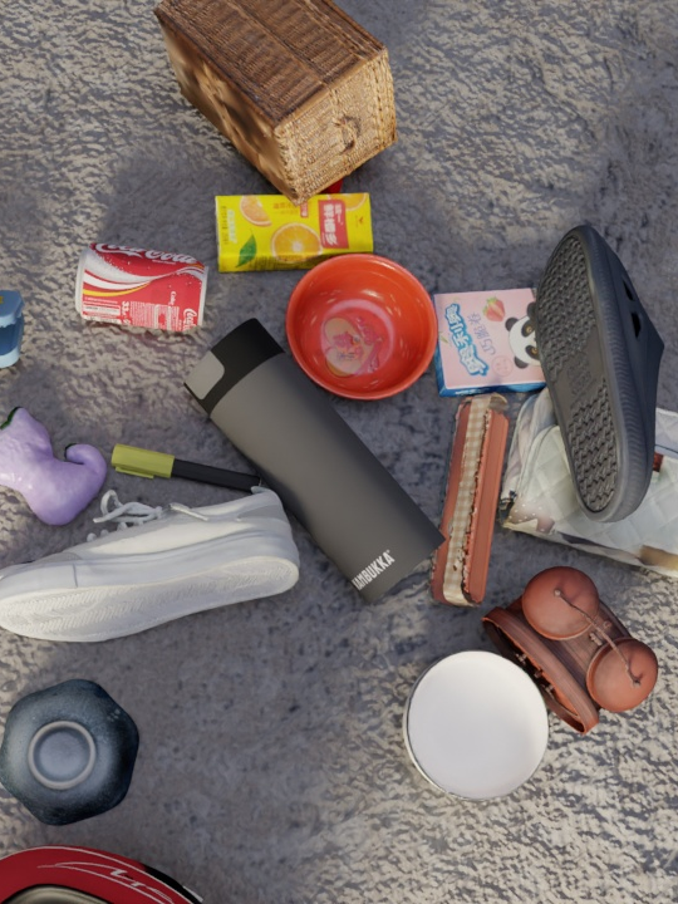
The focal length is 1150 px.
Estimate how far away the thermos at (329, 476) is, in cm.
93.8
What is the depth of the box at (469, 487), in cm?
97.5
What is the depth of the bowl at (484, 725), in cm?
91.2
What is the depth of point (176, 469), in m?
0.950
